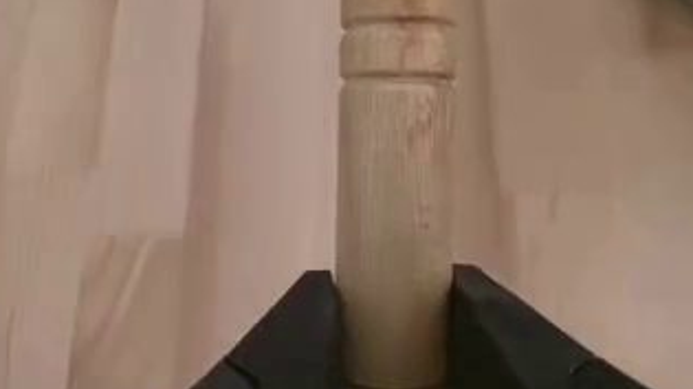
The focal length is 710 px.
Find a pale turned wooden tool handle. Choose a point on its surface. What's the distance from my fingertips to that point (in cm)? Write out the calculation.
Where the fingertips would meet: at (386, 298), depth ~ 10.9 cm
Pale turned wooden tool handle: at (399, 64), depth ~ 9.6 cm
Ahead = object depth - fingertip depth = 9.6 - 10.9 = -1.3 cm
Right of the fingertips ~ 0.1 cm
Down from the fingertips ~ -3.4 cm
Straight-line distance = sqrt(ahead**2 + right**2 + down**2) = sqrt((-1.3)**2 + 0.1**2 + (-3.4)**2) = 3.6 cm
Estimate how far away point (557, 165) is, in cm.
30.9
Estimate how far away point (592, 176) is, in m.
0.305
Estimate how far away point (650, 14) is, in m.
0.330
